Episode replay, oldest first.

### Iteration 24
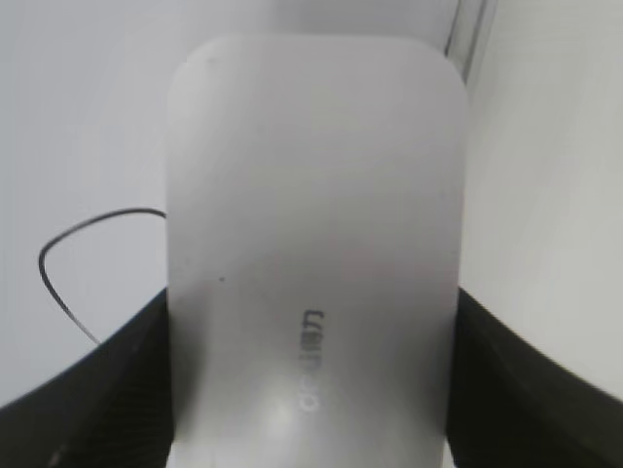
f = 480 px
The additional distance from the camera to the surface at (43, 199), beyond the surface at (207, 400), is fourteen centimetres.
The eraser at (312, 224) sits nine centimetres from the camera.

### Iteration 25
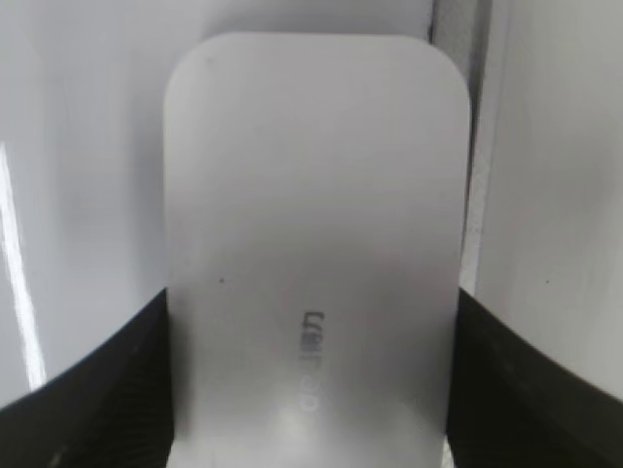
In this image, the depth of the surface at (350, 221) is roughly nine centimetres.
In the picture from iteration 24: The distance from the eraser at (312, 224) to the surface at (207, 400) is four centimetres.

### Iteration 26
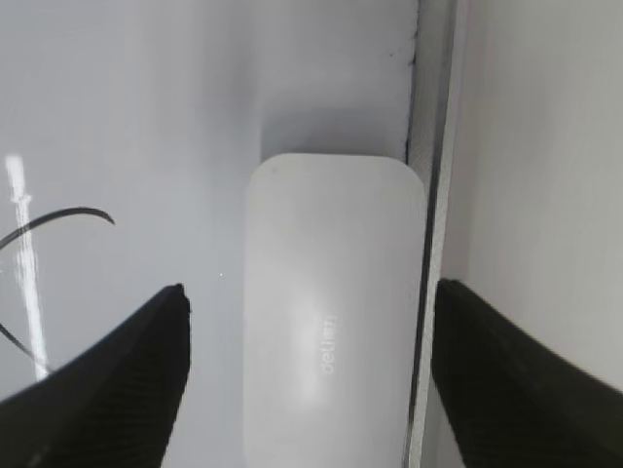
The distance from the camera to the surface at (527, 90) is nineteen centimetres.
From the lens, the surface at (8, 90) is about nineteen centimetres away.

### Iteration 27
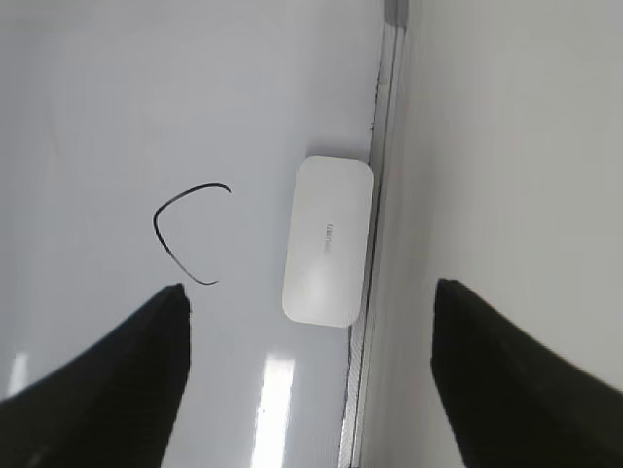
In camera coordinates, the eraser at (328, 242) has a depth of forty centimetres.
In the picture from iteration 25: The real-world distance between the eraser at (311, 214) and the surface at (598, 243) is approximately ten centimetres.
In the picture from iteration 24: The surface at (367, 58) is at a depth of nine centimetres.
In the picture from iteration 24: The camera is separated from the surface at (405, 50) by nine centimetres.
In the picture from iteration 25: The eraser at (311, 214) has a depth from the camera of nine centimetres.
